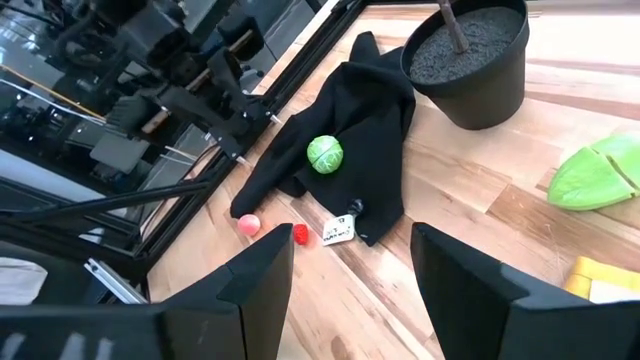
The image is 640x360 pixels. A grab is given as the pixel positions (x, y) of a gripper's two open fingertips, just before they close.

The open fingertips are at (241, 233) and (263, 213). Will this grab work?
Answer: Yes

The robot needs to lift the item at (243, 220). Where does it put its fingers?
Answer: [[243, 238], [261, 213]]

